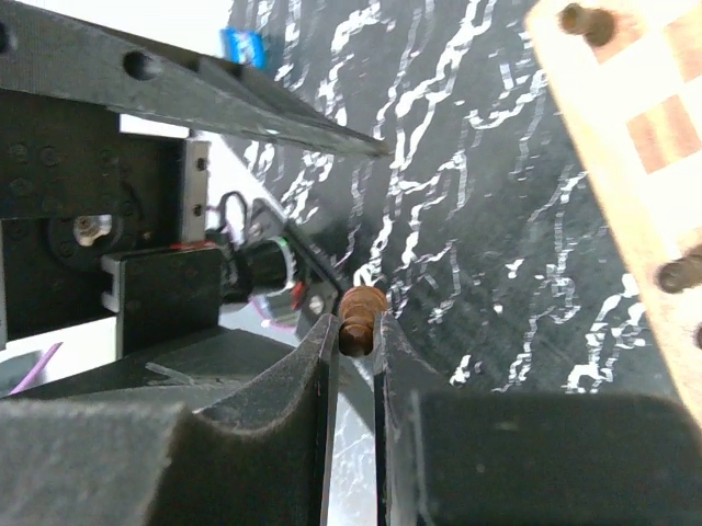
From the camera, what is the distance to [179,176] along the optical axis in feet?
0.674

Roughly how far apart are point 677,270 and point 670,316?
0.057 meters

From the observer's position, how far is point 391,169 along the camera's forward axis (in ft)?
1.341

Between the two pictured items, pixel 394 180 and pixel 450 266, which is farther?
pixel 394 180

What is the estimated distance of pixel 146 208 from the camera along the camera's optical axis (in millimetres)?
198

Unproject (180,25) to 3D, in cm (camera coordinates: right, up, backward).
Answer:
(-22.1, 30.9, -63.2)

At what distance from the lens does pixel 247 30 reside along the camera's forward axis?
22.47 inches

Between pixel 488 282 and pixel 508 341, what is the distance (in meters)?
0.045

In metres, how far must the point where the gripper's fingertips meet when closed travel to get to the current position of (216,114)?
0.078

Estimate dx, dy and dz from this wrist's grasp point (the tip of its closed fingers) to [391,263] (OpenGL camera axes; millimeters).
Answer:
(35, 19, -279)

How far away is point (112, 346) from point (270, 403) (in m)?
0.141

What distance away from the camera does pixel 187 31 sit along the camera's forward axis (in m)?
0.639

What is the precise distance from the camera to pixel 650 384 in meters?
0.261

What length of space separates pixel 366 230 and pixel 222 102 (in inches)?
11.99

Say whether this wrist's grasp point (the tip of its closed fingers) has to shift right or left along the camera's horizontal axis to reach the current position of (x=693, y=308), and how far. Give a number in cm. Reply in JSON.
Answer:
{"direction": "right", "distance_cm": 16.3}

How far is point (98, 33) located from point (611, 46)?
0.225m

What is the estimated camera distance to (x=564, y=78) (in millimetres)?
251

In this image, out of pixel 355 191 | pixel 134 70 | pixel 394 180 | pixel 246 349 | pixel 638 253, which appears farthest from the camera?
pixel 355 191

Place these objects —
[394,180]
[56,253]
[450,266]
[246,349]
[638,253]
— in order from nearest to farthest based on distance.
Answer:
[56,253]
[246,349]
[638,253]
[450,266]
[394,180]

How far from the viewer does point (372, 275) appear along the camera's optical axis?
0.452 m

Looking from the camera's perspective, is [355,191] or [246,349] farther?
[355,191]

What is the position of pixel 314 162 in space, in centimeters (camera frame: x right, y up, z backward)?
(-3.7, 10.4, -49.9)

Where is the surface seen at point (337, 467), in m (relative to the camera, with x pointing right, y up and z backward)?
(-0.016, -0.242, -0.560)

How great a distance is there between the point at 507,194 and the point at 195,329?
0.218 m

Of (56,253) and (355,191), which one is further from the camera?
(355,191)

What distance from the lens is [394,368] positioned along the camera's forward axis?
9.5cm

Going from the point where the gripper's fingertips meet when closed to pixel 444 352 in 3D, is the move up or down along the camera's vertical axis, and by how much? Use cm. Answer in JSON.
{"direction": "down", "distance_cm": 5.5}
